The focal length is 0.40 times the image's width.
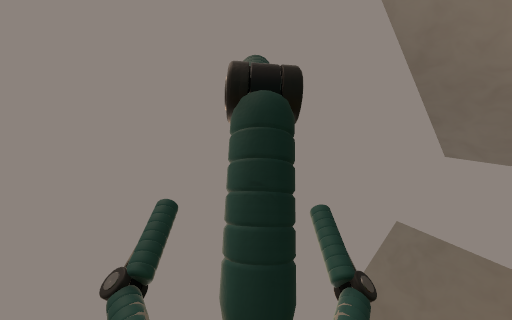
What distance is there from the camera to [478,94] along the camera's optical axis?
2.966 metres

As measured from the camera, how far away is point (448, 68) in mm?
2950

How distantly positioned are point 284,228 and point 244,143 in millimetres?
17

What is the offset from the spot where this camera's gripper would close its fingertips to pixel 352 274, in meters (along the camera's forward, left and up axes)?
(-0.021, -0.053, -0.049)

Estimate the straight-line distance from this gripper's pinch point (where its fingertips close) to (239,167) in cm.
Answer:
9.0

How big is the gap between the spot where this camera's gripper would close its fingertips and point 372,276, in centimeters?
441.5

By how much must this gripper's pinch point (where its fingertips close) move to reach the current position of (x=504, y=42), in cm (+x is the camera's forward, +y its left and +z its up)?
(224.2, -266.8, 126.7)

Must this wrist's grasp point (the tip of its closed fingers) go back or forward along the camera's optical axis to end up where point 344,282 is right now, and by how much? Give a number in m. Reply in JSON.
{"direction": "back", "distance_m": 0.020}

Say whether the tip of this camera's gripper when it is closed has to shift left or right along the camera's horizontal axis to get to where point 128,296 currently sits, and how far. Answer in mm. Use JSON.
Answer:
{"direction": "left", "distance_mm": 49}

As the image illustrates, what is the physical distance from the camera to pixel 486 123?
3.213 m

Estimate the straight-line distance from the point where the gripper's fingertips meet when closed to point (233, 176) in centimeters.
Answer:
9.0

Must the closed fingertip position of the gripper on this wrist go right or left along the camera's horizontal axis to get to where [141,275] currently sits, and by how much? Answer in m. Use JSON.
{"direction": "left", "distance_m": 0.048}

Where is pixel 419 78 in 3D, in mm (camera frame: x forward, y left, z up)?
(3330, -2460, 1226)

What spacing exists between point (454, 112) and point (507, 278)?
89.82 inches

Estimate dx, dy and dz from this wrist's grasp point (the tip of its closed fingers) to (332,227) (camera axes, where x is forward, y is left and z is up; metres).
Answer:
(0.000, -0.050, -0.032)

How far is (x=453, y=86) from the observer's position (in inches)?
121.91

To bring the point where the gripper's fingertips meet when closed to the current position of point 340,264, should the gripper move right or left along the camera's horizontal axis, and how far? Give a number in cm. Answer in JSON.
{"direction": "right", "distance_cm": 4.8}

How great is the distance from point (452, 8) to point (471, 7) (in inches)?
6.38

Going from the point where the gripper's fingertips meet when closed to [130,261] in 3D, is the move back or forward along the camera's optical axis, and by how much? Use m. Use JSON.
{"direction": "back", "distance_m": 0.023}

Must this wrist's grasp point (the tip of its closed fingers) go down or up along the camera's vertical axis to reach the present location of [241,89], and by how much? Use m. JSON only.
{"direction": "up", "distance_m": 0.022}
